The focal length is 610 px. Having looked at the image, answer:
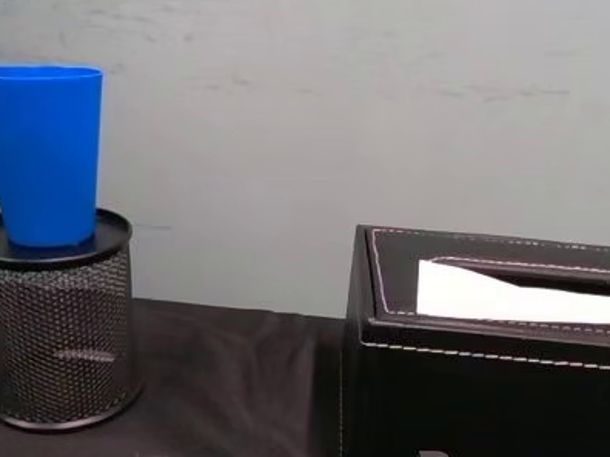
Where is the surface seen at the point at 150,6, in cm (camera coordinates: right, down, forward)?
(-17.1, -24.4, 67.3)

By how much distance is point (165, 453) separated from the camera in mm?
290

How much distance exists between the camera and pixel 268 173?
73.1cm

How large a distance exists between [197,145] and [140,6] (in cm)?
16.3

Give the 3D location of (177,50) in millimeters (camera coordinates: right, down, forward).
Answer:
(-143, -200, 687)

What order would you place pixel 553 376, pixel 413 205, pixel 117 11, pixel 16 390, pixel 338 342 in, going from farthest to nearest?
pixel 413 205 → pixel 117 11 → pixel 338 342 → pixel 16 390 → pixel 553 376

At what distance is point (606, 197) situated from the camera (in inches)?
29.05

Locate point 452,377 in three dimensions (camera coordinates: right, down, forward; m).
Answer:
(0.058, 0.060, 0.243)

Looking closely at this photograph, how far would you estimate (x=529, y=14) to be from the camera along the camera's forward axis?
672 millimetres

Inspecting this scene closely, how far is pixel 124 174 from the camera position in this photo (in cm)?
73.4

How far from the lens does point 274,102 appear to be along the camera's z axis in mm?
704

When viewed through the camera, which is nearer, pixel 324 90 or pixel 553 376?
pixel 553 376

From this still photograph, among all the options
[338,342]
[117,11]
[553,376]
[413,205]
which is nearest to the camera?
[553,376]

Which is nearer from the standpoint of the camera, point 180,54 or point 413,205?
point 180,54

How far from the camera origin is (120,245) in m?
0.293

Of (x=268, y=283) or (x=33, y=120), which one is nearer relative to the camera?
(x=33, y=120)

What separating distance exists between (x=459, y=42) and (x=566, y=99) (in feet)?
0.439

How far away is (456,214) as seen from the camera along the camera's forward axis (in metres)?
0.746

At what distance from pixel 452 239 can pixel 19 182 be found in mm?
226

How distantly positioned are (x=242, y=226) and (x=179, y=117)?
15.2cm

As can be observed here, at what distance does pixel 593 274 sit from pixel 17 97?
28.5 centimetres

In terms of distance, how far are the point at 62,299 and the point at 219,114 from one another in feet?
1.531

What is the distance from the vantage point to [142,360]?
36.9cm
